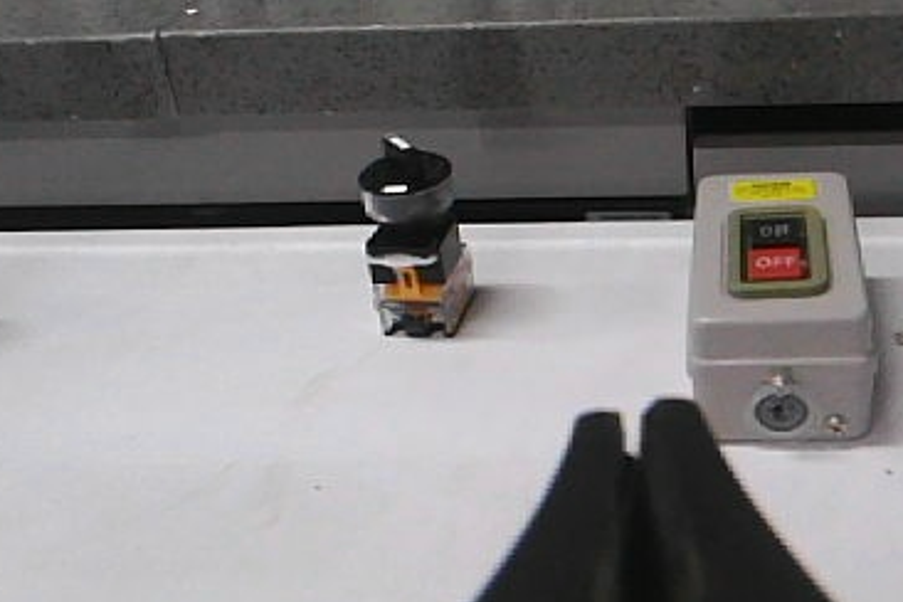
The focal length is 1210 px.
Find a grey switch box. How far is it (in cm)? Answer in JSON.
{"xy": [778, 304], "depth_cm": 37.8}
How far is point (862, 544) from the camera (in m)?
0.352
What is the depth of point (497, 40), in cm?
50.0
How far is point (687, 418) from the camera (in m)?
0.109
